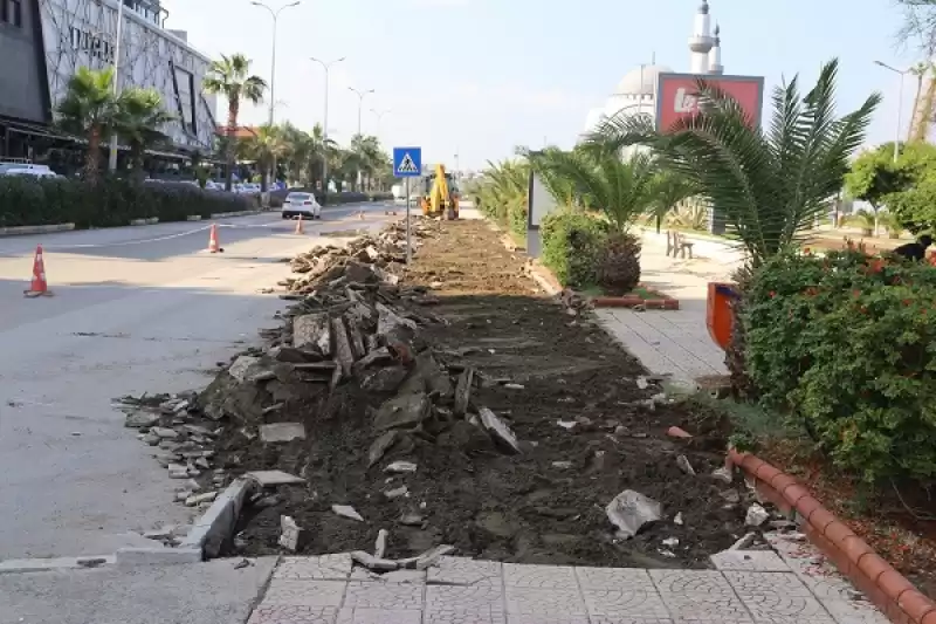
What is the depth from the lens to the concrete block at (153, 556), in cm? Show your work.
Opposite edges: (115, 556), (201, 555)
Physical span parallel to the image plane ≈ 40.8 cm
Span in pixels = √((201 − 115)² + (556 − 555)²) = 86 px
Focal length ≈ 1010 px
Distance = focal length × physical span / span in pixels = 1010 × 40.8 / 86 = 479.2 cm
